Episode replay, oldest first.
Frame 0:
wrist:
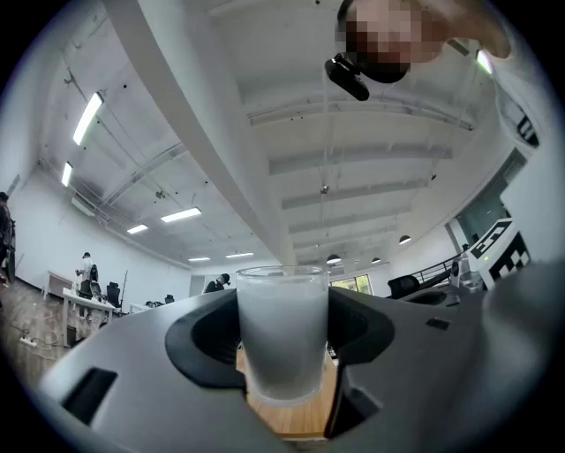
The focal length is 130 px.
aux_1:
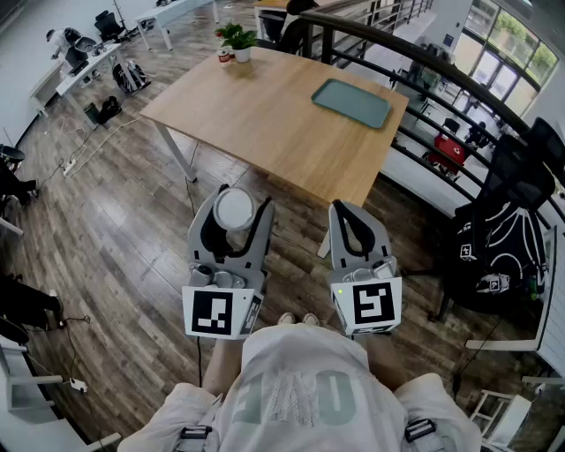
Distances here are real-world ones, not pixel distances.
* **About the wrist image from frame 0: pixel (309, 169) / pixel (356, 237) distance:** 4.91 m.
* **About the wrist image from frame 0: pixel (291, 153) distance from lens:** 2.67 m.
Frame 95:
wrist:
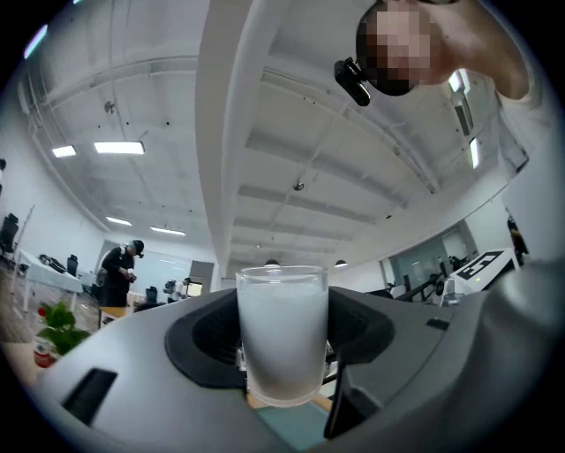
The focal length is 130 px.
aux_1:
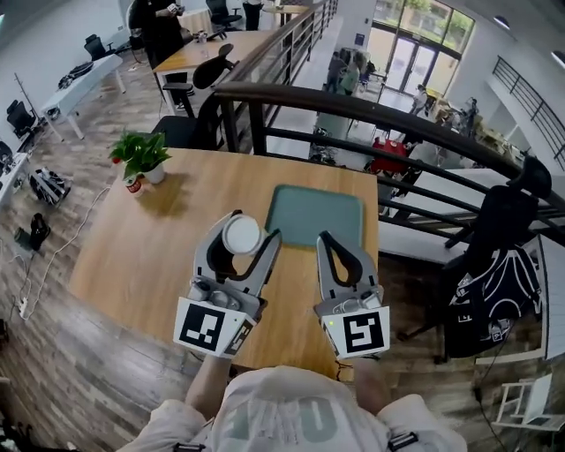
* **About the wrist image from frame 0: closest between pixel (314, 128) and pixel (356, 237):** Pixel (314, 128).
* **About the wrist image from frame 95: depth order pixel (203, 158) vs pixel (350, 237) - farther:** Pixel (350, 237).
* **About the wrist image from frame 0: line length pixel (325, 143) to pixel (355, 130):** 0.70 m.
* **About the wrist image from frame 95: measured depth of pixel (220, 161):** 0.99 m.
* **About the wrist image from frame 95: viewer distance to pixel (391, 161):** 2.62 m.
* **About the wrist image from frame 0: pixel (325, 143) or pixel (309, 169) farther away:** Pixel (309, 169).
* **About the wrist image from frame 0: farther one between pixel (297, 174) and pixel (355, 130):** Pixel (297, 174).
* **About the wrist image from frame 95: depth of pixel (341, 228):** 5.61 m.
